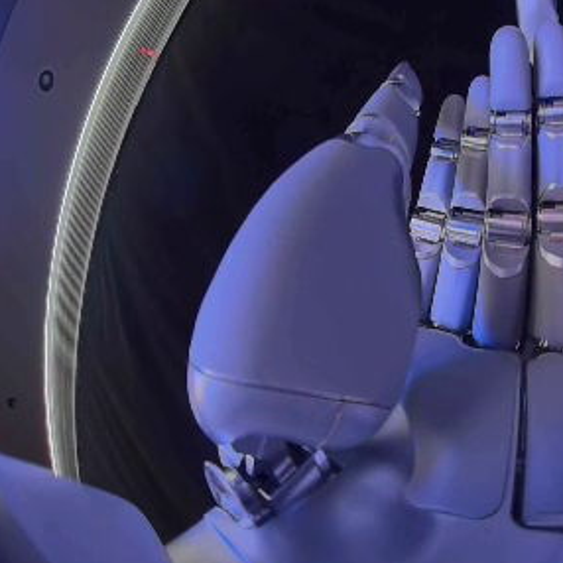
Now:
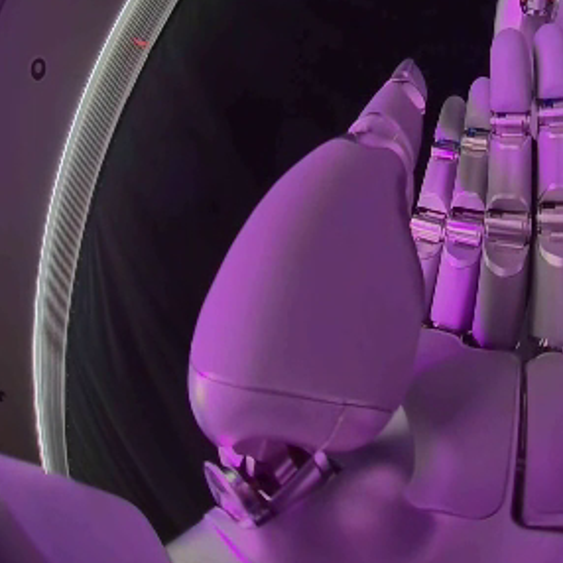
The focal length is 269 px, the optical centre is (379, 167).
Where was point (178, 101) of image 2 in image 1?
[185, 109]
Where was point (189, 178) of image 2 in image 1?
[198, 185]
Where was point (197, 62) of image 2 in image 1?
[204, 70]
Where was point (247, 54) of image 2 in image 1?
[253, 61]
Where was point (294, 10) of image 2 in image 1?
[299, 17]
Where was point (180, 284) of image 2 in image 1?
[190, 290]
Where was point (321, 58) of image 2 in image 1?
[327, 64]
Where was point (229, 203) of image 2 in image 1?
[238, 210]
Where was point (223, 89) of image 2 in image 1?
[230, 97]
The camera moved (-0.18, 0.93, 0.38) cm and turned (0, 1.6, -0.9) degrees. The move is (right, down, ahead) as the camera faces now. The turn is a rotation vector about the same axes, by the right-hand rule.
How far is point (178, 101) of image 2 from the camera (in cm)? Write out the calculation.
Match in image 1: (185, 109)
Lens distortion: too large to triangulate
Estimated depth: about 75.5 cm
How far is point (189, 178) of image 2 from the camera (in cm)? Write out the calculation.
Match in image 1: (198, 185)
Lens distortion: too large to triangulate
Estimated depth: about 67.0 cm
